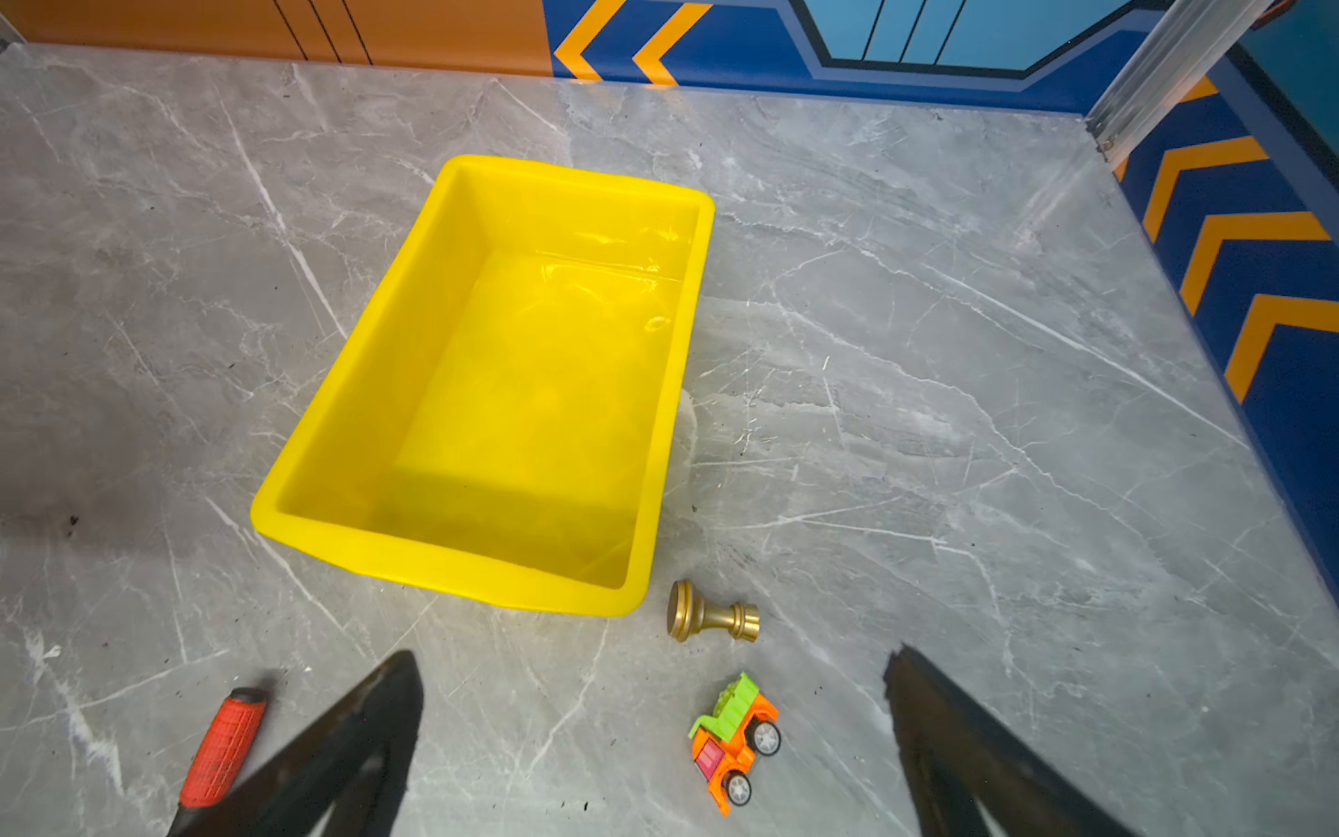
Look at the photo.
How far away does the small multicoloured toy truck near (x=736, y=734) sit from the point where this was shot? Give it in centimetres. 21.2 centimetres
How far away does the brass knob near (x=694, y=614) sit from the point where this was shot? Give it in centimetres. 23.6 centimetres
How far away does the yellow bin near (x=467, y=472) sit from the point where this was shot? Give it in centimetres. 29.1 centimetres
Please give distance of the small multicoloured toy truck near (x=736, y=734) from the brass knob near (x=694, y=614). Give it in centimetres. 5.0 centimetres
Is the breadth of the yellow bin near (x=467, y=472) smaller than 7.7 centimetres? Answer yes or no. No
